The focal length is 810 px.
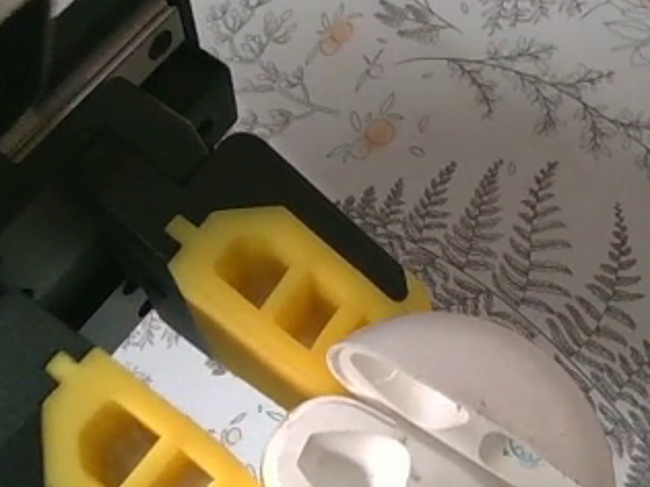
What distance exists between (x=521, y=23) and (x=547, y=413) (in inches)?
9.48

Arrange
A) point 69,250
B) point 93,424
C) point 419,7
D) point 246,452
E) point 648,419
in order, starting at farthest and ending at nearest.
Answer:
point 419,7 > point 246,452 > point 648,419 > point 69,250 > point 93,424

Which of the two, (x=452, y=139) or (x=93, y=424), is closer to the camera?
(x=93, y=424)

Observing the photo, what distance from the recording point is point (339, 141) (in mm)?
330

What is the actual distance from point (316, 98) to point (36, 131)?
0.22 meters

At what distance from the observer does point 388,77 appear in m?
0.33

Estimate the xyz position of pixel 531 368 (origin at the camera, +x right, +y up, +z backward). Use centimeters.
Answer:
(2.9, -1.7, -11.1)

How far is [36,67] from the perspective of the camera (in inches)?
3.66

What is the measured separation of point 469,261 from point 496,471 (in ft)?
0.55

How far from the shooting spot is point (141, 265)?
140mm

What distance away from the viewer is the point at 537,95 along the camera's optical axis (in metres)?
0.30

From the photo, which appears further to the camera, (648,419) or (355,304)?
(648,419)

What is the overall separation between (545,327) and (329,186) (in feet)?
0.35

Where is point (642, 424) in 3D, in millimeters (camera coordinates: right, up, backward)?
(96, -55, -238)

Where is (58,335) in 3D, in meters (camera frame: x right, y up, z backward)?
(-0.038, -0.013, -0.117)

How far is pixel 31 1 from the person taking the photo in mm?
72

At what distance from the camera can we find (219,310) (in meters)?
0.12

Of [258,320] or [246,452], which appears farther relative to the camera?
[246,452]

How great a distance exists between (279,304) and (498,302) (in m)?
0.16

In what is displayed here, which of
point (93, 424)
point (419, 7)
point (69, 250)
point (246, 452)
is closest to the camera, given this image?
point (93, 424)

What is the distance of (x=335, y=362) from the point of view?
0.394ft

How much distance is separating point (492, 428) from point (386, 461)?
0.057 feet

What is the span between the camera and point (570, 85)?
29.6 centimetres
